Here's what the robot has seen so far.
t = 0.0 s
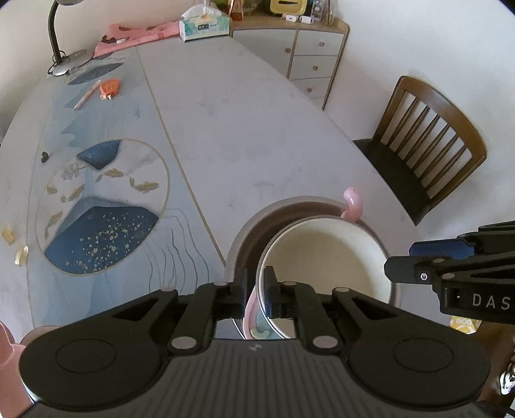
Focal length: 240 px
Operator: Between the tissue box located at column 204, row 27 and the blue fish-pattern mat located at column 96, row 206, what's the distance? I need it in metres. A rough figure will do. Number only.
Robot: 0.70
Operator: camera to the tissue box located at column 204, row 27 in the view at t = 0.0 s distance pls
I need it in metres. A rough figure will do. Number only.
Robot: 0.62
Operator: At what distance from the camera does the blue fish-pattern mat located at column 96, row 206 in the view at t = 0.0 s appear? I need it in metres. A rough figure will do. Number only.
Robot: 0.31
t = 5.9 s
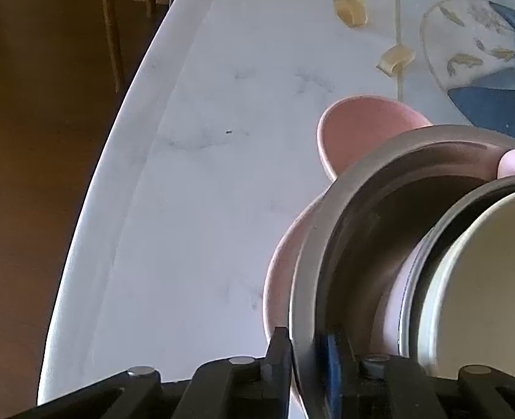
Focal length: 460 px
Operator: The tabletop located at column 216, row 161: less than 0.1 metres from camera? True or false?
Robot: false
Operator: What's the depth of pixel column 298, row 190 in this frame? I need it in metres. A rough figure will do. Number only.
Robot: 0.29
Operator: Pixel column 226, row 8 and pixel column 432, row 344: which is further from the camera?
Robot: pixel column 226, row 8
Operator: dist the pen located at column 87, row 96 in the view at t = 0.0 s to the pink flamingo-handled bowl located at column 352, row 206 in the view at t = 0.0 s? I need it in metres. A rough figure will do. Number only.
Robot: 0.64
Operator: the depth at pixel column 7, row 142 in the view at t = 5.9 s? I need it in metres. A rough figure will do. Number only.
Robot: 1.17
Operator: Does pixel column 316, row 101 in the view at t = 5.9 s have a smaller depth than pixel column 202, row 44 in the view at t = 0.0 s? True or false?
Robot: true
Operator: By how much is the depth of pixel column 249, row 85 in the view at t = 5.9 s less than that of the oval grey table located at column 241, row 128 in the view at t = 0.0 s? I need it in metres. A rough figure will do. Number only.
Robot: 0.08
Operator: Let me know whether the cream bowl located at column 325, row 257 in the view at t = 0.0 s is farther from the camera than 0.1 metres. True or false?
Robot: true
